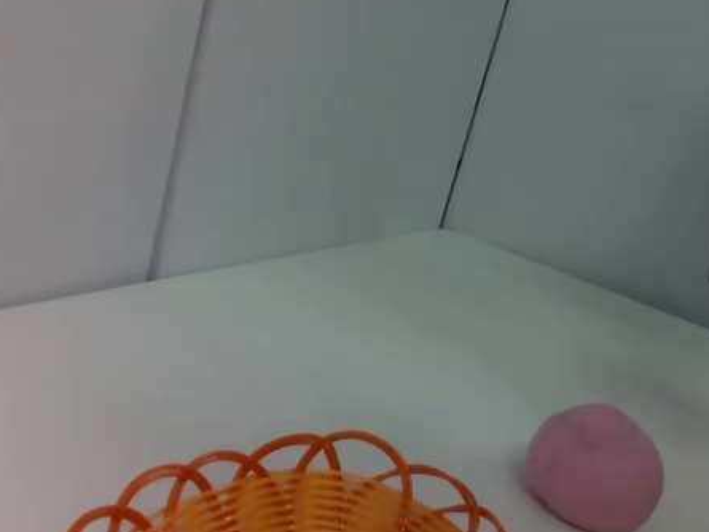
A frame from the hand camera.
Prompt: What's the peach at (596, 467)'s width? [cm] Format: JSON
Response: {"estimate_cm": 6.4}

